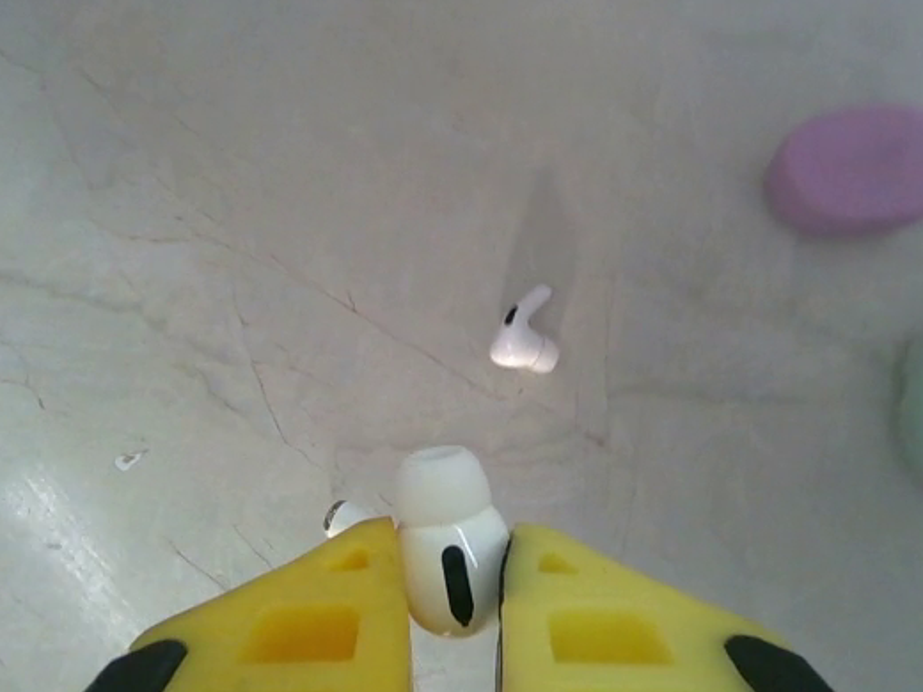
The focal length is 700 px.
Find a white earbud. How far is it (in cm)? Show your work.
Position in the image: (453, 533)
Opposite edges: (442, 448), (467, 635)
Apparent size = sqrt((467 - 442)**2 + (635 - 448)**2) = 189 px
Actual size ~ 2.2 cm
Distance = focal length * actual size / apparent size = 700 * 2.2 / 189 = 8.1 cm
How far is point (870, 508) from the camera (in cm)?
22.2
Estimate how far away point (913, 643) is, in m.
0.211
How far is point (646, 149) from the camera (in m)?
0.260
